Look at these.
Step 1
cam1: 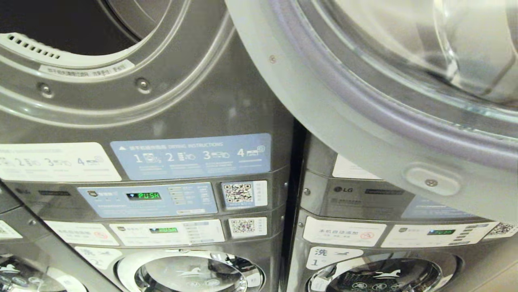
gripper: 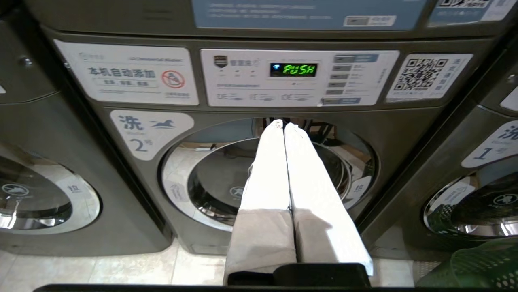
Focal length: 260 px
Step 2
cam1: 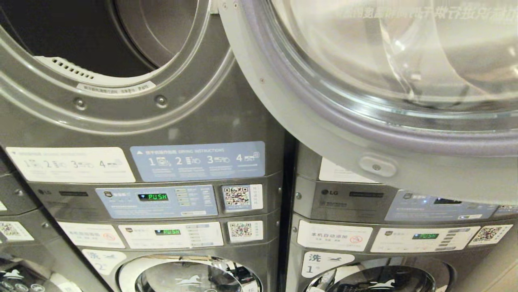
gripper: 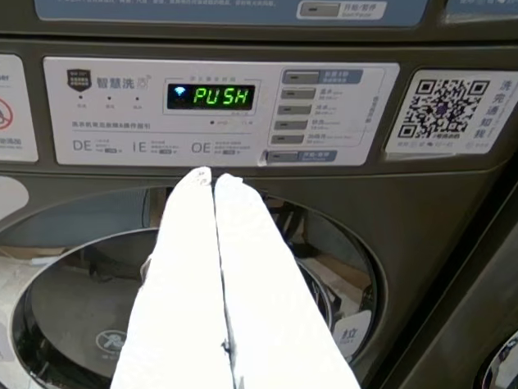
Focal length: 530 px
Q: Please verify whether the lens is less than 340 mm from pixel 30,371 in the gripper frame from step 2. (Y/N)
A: N.
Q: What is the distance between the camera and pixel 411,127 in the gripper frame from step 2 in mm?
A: 500
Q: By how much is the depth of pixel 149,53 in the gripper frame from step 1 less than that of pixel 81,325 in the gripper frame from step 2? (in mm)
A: 297
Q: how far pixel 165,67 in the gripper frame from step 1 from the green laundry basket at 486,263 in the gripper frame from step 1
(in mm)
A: 1072
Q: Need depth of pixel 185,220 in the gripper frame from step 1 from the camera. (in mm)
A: 790
